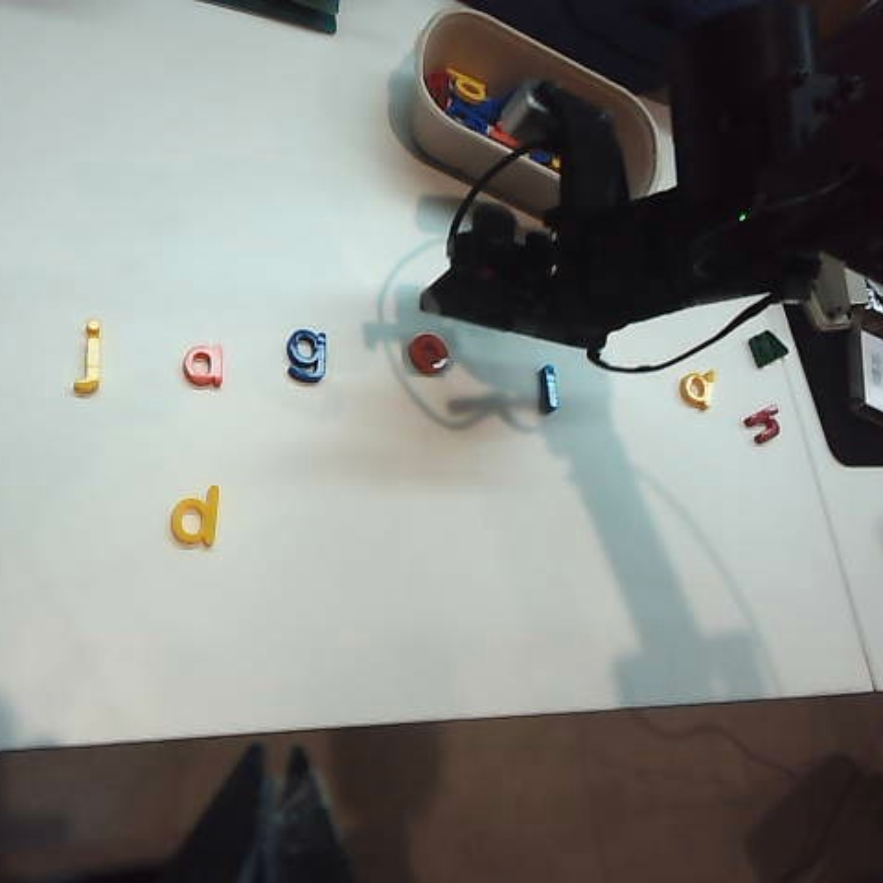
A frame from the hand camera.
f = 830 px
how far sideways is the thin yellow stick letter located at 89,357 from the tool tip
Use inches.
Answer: left by 5.3
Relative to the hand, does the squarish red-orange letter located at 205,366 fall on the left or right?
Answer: left
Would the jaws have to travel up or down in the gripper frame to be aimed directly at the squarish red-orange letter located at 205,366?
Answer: down
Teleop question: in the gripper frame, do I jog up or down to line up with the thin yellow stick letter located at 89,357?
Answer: down
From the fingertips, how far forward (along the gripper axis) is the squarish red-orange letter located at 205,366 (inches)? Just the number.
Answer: 14.3
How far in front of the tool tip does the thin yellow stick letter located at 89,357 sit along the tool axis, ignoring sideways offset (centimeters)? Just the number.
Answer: 34.4
